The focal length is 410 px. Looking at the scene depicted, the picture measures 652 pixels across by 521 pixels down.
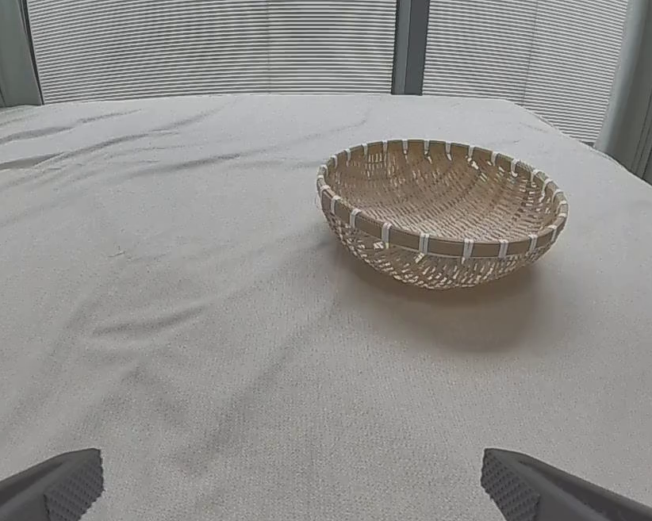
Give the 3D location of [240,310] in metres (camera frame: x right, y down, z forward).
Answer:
(-0.077, 0.046, 0.367)

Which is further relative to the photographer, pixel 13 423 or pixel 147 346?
pixel 147 346

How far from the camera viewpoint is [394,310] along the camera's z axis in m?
0.375

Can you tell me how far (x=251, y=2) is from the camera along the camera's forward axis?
1259 millimetres

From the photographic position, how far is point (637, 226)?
0.540m

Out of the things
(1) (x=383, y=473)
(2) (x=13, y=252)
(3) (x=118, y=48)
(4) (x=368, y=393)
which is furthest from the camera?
(3) (x=118, y=48)

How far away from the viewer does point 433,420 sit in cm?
27.4

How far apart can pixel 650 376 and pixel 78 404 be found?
1.544ft

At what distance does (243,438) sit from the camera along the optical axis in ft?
0.841

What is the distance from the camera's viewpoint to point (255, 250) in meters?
0.458

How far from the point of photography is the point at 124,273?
0.411m

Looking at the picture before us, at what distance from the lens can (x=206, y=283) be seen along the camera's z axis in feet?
1.319

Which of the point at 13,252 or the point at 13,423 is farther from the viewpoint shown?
the point at 13,252

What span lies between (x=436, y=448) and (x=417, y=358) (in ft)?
0.275

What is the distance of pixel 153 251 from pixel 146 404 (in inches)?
8.62

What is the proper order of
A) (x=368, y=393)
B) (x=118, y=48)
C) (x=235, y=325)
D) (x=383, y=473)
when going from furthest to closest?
(x=118, y=48) > (x=235, y=325) > (x=368, y=393) > (x=383, y=473)

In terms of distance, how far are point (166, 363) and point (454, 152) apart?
458mm

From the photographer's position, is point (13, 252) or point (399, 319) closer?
point (399, 319)

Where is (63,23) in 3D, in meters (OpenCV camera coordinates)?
(-0.966, -0.886, 1.208)

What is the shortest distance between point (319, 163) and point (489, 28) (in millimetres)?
1050

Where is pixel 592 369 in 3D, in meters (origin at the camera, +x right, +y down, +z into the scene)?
(0.226, 0.092, 0.313)

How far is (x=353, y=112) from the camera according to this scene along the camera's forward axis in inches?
40.19

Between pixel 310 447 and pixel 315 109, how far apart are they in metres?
0.938
